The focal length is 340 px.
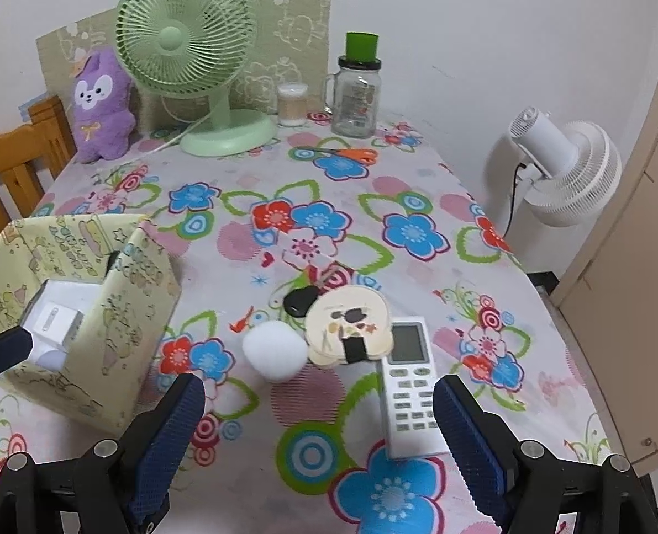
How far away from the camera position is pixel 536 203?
0.668 m

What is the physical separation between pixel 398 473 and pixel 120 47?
0.599 m

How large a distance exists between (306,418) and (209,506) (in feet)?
0.328

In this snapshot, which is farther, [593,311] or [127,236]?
[593,311]

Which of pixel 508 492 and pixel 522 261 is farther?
pixel 522 261

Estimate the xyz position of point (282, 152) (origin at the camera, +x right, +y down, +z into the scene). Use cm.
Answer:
(-7.2, -18.2, 51.6)

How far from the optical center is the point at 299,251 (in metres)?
0.359

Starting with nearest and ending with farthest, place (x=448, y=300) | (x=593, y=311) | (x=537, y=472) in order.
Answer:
(x=537, y=472), (x=448, y=300), (x=593, y=311)

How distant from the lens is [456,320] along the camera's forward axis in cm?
30.8

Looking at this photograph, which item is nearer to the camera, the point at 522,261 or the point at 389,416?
the point at 389,416

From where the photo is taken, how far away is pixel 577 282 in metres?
1.123

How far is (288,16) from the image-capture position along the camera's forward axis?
19.89 inches

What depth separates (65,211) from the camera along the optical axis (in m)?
0.410

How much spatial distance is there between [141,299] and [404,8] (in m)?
0.669

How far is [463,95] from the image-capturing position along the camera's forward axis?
668mm

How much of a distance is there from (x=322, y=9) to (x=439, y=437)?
2.219 feet

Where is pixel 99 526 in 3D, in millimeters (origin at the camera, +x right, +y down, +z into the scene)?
(-46, 51, 41)

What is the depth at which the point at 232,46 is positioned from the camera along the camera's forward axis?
0.362 m

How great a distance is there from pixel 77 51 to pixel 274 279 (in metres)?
0.631

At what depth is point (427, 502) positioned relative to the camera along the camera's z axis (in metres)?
0.192

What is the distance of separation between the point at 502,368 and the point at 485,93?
0.672 m

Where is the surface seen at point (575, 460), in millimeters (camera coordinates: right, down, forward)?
(219, 164, 203)

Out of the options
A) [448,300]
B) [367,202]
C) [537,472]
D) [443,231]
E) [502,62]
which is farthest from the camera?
[502,62]
